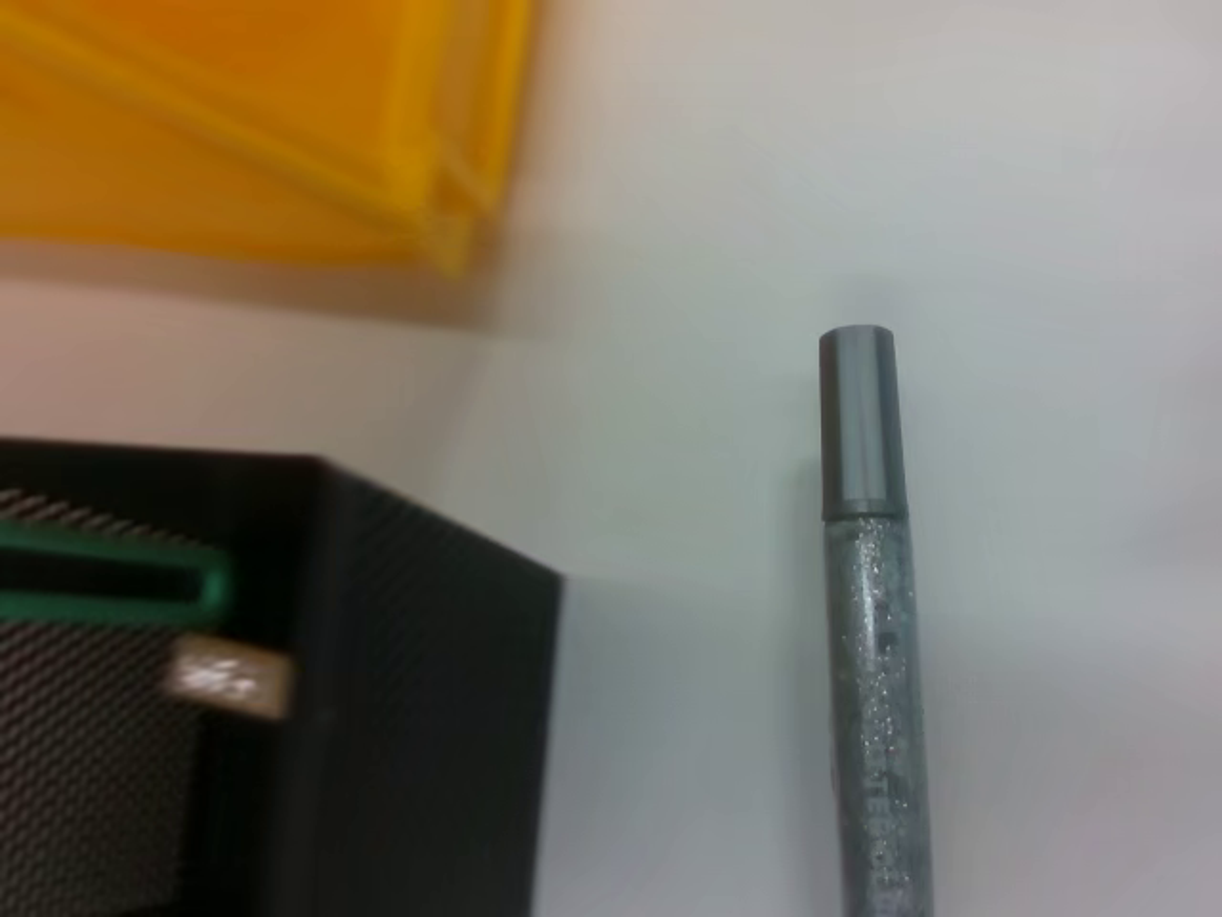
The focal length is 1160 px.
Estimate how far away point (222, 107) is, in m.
0.173
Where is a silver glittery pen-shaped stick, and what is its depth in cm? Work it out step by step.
Location: (867, 545)
Endpoints: (829, 625), (914, 620)
Size in the image = sqrt((914 - 829)**2 + (625 - 620)**2) = 85 px
Physical size ~ 1.4 cm
Distance = focal length * physical size / size in the image = 1160 * 1.4 / 85 = 19.1 cm
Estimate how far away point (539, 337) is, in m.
0.240
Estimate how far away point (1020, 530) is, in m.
0.211
